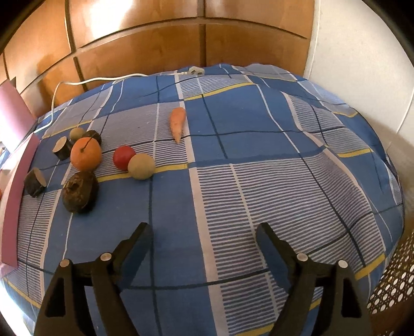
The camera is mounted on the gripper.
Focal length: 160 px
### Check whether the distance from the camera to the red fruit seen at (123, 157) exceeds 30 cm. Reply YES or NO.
NO

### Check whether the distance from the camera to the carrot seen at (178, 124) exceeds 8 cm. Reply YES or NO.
YES

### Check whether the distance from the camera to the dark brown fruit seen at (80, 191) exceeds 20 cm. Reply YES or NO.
NO

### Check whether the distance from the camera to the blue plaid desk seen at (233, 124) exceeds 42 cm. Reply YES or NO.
NO

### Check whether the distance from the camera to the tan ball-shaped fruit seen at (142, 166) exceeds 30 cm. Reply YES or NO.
NO

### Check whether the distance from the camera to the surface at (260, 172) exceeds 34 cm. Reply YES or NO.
NO

